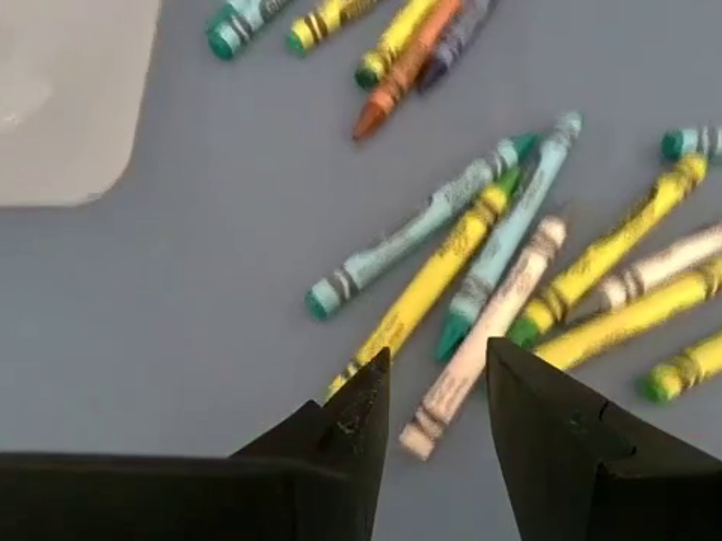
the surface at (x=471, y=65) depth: 17 cm
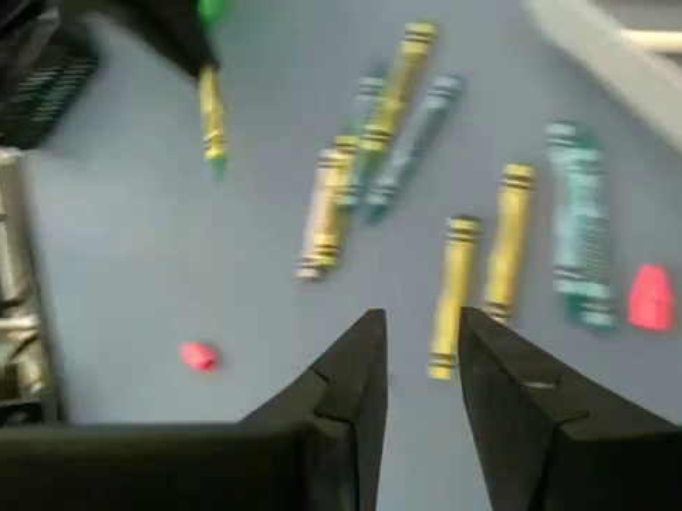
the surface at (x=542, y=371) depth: 7 cm
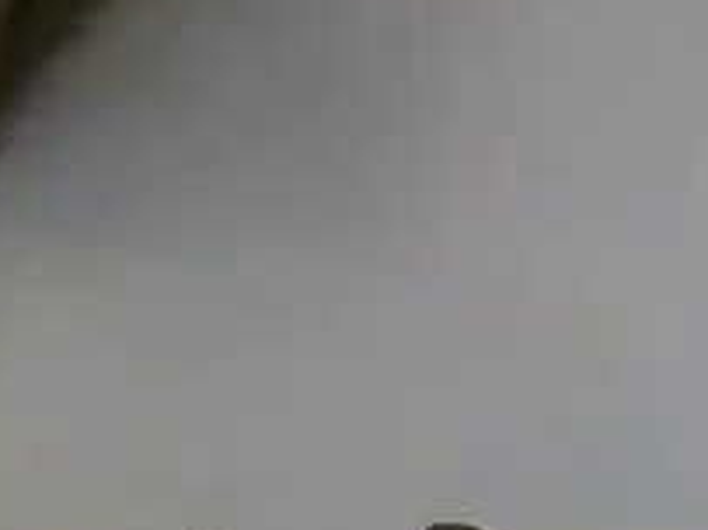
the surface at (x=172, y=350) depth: 24 cm
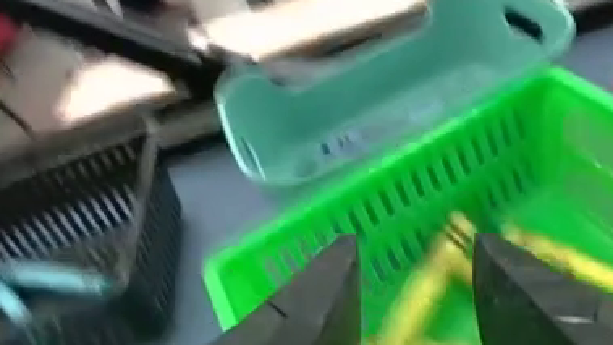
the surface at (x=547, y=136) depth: 21 cm
